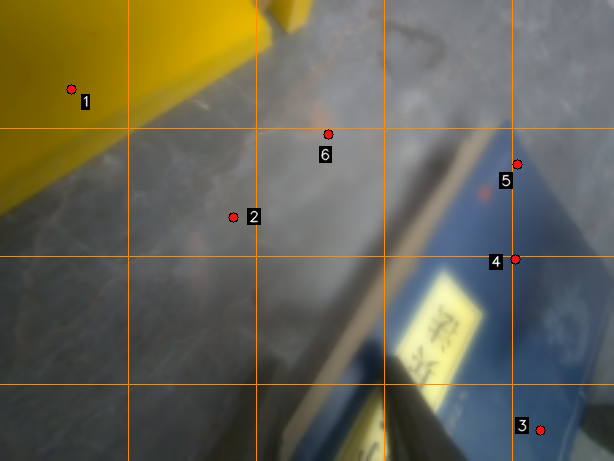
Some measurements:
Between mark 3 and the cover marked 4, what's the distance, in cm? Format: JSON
{"result_cm": 7.5}
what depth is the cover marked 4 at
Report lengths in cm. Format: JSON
{"result_cm": 11.9}
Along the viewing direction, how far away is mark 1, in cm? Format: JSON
{"result_cm": 8.8}
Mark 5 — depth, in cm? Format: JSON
{"result_cm": 12.5}
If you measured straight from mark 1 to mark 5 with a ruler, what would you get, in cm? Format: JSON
{"result_cm": 18.8}
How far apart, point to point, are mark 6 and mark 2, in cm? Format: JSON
{"result_cm": 5.5}
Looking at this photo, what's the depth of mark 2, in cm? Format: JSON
{"result_cm": 10.5}
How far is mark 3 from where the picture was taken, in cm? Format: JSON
{"result_cm": 11.2}
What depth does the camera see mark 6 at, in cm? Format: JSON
{"result_cm": 11.9}
